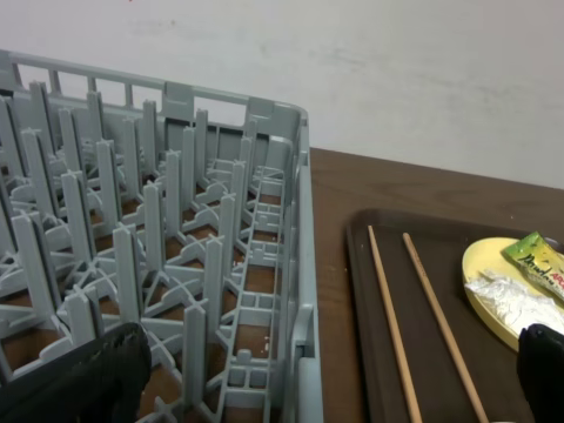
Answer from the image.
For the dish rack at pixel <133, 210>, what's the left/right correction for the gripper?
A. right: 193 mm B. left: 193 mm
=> B.
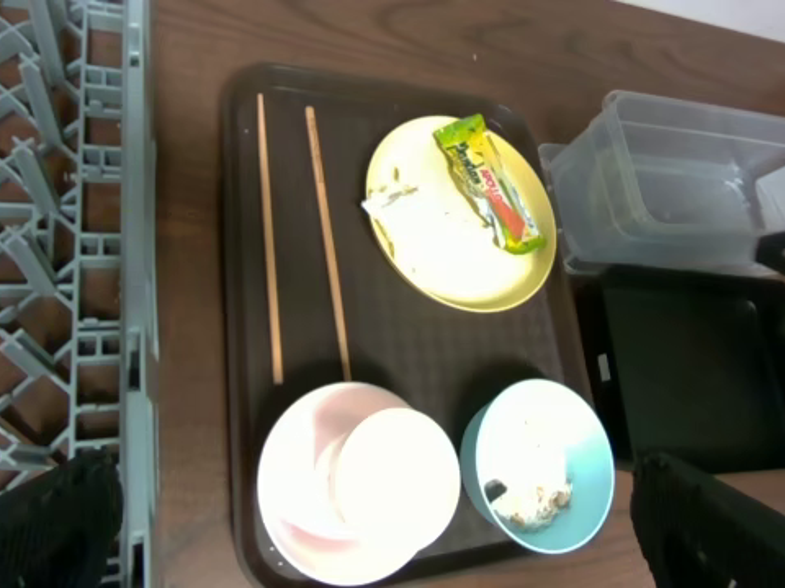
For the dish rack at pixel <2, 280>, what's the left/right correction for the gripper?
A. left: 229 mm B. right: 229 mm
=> A.
